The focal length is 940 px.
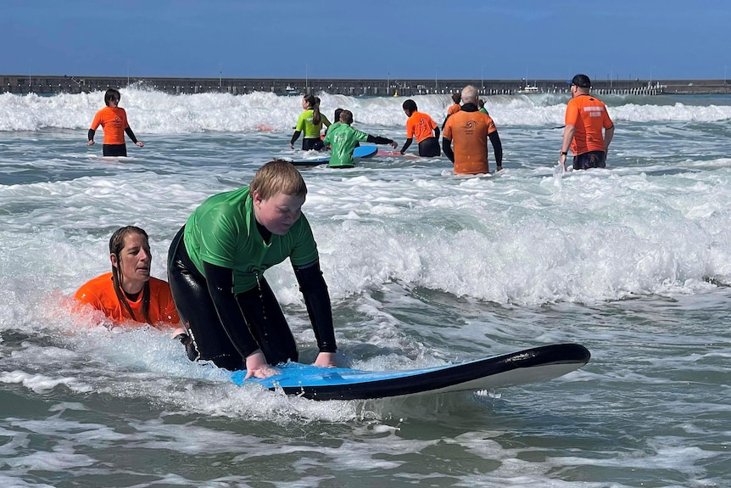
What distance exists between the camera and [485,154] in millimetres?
14250

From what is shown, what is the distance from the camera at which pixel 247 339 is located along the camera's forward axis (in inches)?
180

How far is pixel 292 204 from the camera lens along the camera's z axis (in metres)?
4.18

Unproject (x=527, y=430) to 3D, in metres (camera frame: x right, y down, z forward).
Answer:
(0.81, 0.94, 4.70)

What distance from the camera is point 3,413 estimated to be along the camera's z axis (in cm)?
492

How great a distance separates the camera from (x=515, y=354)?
4.29m

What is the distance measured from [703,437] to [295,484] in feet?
6.70

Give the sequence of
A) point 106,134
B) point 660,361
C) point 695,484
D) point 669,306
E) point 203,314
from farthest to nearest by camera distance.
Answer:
point 106,134 → point 669,306 → point 660,361 → point 203,314 → point 695,484

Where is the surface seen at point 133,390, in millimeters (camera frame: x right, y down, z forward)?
(-1301, 823, 5250)

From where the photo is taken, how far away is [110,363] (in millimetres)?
5773

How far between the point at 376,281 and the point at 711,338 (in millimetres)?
2970

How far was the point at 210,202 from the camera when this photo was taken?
4.57 meters

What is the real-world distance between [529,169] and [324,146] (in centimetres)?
436

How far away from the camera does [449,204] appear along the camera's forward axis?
11711 mm

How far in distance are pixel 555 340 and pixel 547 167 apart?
11.3 metres

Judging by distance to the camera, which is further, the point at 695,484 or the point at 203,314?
the point at 203,314

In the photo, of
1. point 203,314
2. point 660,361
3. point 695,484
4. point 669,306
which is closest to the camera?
point 695,484

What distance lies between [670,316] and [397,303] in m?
2.27

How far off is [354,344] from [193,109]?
31.9 metres

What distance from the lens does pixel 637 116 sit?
44406mm

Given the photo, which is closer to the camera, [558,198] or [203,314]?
[203,314]

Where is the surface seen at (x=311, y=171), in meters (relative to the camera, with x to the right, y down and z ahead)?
(-0.94, -1.25, 16.30)
